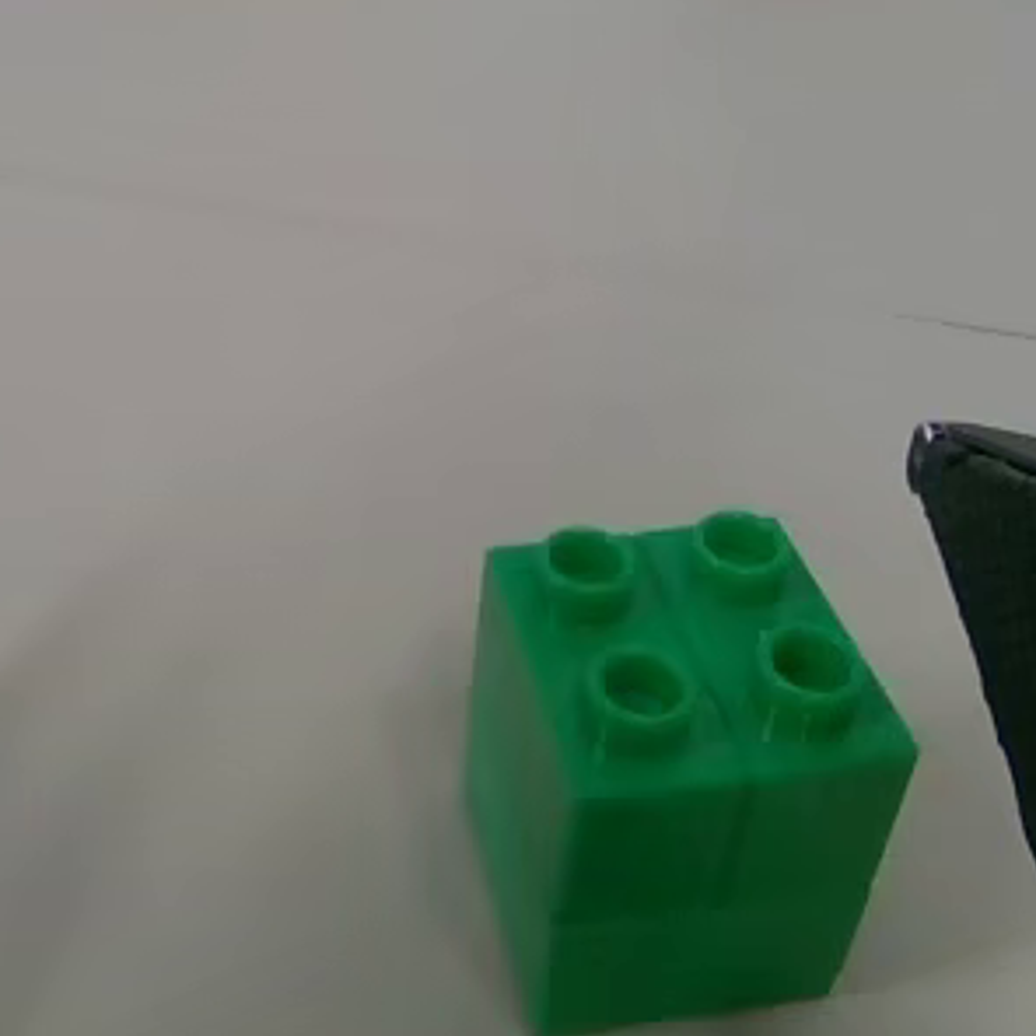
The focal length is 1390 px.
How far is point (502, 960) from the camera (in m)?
0.14
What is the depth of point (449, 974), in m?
0.14
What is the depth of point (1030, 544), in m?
0.09
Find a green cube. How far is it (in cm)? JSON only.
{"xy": [694, 768], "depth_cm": 12.0}
